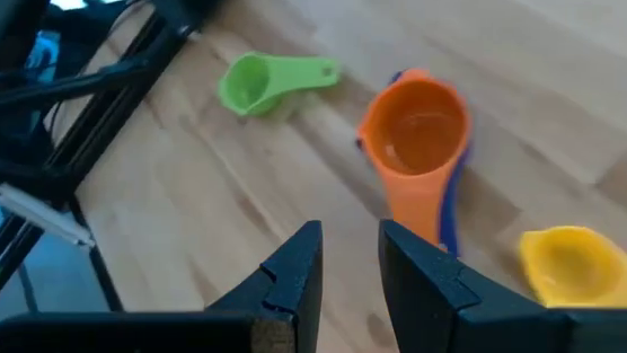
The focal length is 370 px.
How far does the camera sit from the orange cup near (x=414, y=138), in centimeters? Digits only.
32.1
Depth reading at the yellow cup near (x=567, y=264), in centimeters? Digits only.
25.2
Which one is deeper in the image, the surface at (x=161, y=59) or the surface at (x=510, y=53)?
surface at (x=161, y=59)
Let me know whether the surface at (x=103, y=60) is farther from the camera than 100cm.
nope
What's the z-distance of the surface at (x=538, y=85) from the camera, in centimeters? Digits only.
29.1
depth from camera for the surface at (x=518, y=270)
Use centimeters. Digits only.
27.4
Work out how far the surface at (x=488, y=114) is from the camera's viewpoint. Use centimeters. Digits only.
30.5
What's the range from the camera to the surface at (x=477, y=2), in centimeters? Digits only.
32.7
